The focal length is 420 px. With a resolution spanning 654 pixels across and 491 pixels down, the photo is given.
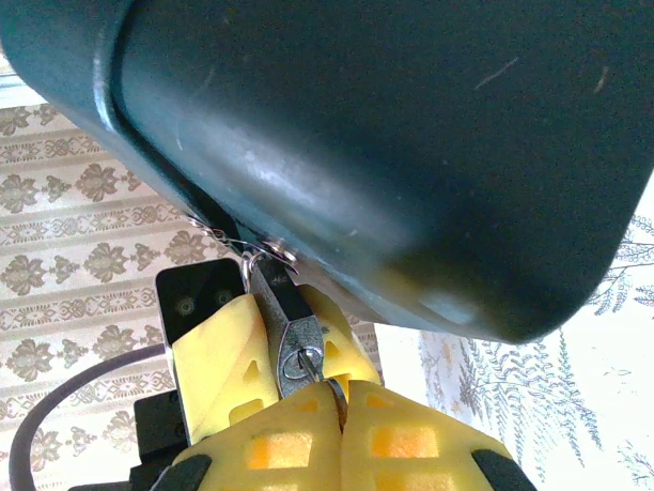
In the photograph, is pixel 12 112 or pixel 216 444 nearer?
pixel 216 444

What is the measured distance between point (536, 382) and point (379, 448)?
0.540 ft

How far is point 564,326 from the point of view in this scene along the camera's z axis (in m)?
0.17

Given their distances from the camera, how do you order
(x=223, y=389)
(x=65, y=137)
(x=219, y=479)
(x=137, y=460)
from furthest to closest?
1. (x=65, y=137)
2. (x=137, y=460)
3. (x=223, y=389)
4. (x=219, y=479)

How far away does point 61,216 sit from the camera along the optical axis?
2.375ft

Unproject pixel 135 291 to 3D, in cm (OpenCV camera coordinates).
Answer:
(-32.7, 7.8, 71.5)

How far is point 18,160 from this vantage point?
73.2 cm

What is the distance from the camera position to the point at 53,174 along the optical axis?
0.73 meters

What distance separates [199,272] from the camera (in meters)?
0.21

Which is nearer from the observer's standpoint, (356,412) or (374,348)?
(356,412)

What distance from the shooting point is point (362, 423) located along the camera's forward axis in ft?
0.24

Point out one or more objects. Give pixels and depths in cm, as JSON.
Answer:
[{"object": "keyhole", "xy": [302, 359], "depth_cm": 10.6}, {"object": "key", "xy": [332, 386], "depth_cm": 8.7}]

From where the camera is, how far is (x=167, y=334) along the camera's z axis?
19.2 cm

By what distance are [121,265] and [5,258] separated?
0.19 m

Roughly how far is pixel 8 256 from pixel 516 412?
812 mm

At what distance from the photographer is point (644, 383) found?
0.13 m

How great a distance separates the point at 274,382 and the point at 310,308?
0.98 inches

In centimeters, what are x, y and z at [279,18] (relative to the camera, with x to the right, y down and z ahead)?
(-0.7, -3.3, 6.1)
